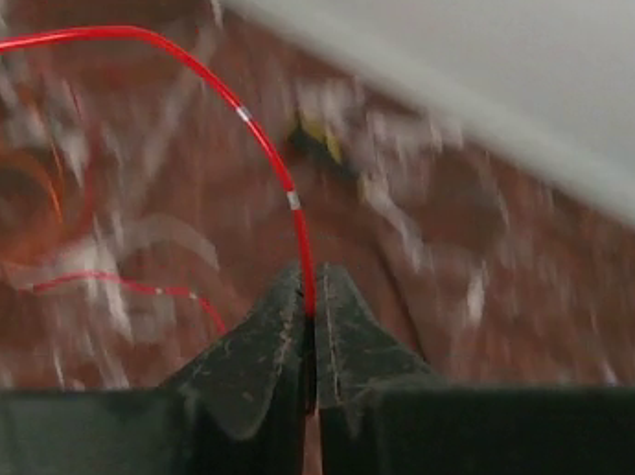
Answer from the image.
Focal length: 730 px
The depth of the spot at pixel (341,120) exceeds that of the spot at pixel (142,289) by 11.2 centimeters.
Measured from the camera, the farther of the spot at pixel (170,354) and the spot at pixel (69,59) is the spot at pixel (69,59).
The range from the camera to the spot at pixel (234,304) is 51.5 centimeters.
